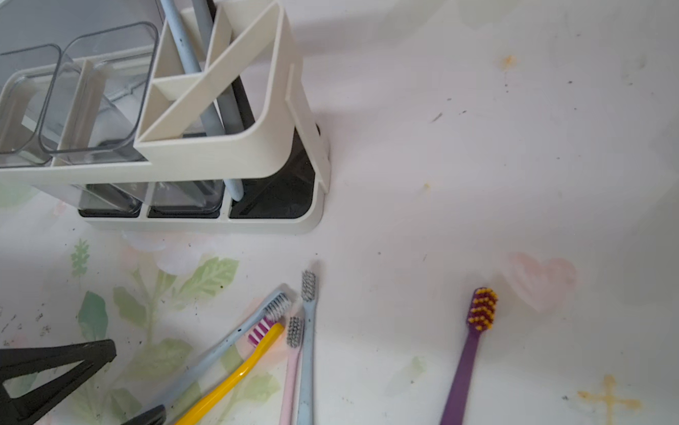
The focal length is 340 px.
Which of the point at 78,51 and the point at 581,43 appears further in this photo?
the point at 581,43

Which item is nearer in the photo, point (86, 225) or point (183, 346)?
point (183, 346)

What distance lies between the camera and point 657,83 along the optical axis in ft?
0.853

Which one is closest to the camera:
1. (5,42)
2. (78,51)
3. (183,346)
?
(78,51)

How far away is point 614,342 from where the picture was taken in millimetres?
208

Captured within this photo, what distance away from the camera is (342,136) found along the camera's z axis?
0.285 metres

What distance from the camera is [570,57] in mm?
277

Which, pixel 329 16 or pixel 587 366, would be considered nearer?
pixel 587 366

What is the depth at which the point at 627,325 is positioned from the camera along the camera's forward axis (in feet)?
0.689

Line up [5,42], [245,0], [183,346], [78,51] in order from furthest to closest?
[5,42], [183,346], [78,51], [245,0]

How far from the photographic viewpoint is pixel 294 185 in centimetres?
25.9

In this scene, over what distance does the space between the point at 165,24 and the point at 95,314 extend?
225mm

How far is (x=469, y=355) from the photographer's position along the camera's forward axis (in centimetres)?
21.0

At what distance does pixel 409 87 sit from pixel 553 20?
0.339ft

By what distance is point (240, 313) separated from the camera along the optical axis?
24.5cm

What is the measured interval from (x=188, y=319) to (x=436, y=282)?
18.5 cm

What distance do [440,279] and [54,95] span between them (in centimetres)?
27.1

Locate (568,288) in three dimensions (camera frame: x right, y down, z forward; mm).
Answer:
(132, 43, 221)

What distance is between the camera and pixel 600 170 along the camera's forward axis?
0.802 ft

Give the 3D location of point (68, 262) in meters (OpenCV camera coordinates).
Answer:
(-0.259, 0.043, 0.289)

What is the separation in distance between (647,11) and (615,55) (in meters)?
0.035

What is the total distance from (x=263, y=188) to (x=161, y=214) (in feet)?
0.301

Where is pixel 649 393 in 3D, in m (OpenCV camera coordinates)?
(0.160, 0.090, 0.197)
